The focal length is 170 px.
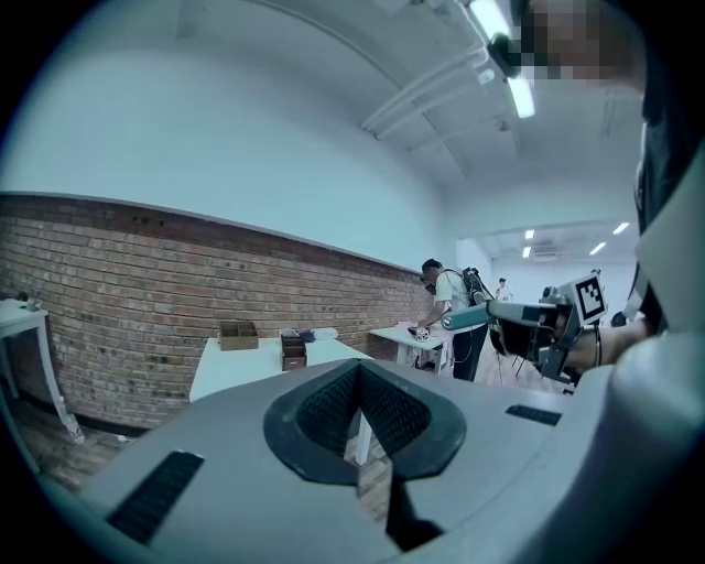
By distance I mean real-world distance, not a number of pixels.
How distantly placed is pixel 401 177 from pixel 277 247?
157.7 centimetres

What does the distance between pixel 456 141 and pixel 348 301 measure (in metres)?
2.466

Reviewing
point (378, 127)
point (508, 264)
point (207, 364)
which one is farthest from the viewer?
point (508, 264)

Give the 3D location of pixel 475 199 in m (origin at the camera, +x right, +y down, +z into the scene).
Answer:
(1.828, -1.215, 2.023)

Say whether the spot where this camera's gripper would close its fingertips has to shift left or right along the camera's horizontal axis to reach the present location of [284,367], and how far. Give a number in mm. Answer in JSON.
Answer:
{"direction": "left", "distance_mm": 282}

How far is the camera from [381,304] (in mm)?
1620

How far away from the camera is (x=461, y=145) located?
64.80 inches

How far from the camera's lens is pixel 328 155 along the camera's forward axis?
1095 millimetres

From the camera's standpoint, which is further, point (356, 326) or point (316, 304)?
point (356, 326)

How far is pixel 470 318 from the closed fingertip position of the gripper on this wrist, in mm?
196

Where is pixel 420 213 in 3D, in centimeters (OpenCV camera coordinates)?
(83.6, -84.8, 191.6)

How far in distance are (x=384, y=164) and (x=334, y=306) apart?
1.517 meters

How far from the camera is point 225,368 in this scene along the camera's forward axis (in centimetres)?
51.5

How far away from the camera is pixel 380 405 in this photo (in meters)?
0.083

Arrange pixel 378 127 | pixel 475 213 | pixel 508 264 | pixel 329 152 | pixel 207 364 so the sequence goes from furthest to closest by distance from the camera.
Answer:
pixel 508 264
pixel 475 213
pixel 378 127
pixel 329 152
pixel 207 364

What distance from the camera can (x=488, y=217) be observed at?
1883 millimetres

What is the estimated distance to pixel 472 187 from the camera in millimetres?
2056

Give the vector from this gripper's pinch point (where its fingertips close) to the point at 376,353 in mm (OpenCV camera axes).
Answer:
(219, 667, 1457)

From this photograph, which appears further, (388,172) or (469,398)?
(388,172)

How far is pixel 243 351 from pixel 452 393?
91.1cm

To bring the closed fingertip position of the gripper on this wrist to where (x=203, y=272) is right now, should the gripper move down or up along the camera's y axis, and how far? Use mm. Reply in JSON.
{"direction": "up", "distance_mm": 99}

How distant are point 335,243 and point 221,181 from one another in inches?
31.37

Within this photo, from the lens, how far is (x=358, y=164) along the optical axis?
4.225 ft

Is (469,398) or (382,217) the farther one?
(382,217)

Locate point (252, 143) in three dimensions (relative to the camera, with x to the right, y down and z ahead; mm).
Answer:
(-610, -834, 746)

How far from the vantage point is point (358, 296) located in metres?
1.438

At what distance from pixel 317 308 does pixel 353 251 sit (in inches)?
19.80
